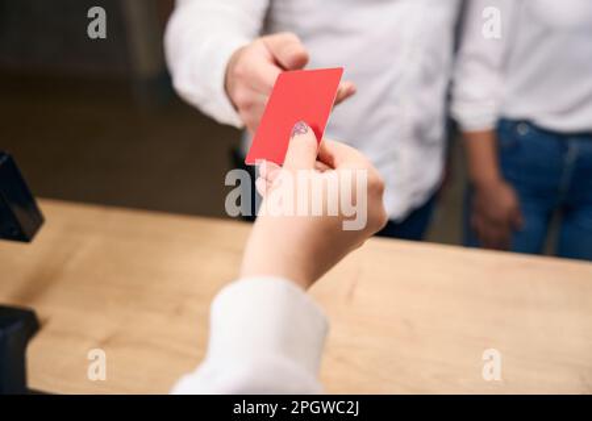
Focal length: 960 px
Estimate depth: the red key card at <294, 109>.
around 721 mm
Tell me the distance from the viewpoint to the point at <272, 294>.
around 608 mm
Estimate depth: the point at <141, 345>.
around 899 mm
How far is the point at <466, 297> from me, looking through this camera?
around 930 mm
